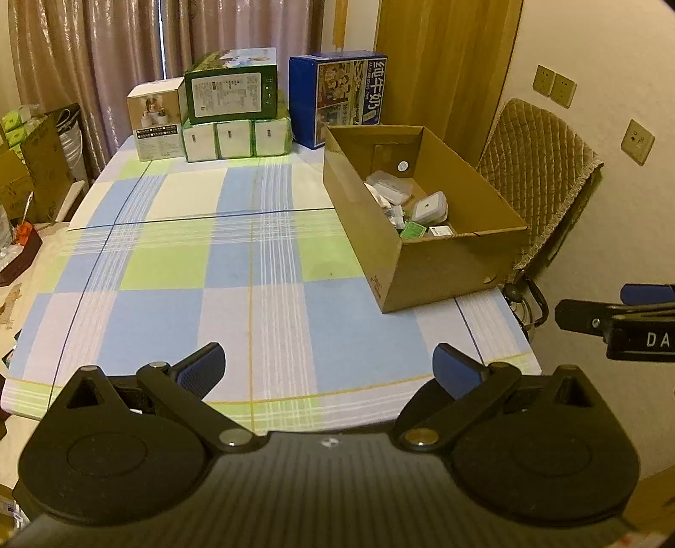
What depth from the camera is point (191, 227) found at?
1.736ft

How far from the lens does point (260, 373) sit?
0.361 metres

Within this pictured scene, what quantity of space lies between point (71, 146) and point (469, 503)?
6.180 ft

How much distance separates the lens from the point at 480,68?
838mm

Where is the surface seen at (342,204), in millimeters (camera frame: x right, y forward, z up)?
(9, 537, 118)

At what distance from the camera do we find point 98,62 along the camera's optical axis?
1023 mm

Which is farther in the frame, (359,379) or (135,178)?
(135,178)

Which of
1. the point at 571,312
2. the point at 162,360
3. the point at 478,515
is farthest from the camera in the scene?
the point at 162,360

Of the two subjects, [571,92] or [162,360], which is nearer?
[162,360]

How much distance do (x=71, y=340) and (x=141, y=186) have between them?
403mm

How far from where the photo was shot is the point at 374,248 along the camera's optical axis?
16.69 inches

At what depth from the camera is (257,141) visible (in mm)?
678

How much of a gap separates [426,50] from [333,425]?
3.273 ft

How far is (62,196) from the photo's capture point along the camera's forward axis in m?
1.048

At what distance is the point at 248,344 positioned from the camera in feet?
1.268

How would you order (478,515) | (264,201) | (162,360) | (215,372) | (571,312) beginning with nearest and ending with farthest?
(478,515) → (215,372) → (571,312) → (162,360) → (264,201)

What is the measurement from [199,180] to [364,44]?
0.673 meters

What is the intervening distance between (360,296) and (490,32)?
3.242 ft

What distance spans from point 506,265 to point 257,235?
409mm

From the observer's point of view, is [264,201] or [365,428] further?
[264,201]

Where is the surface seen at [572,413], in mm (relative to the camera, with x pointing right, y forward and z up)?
(58, 57, -34)

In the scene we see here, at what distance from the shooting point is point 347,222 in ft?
1.746

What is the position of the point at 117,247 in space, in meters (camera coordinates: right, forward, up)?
(-0.399, 0.478, 0.047)
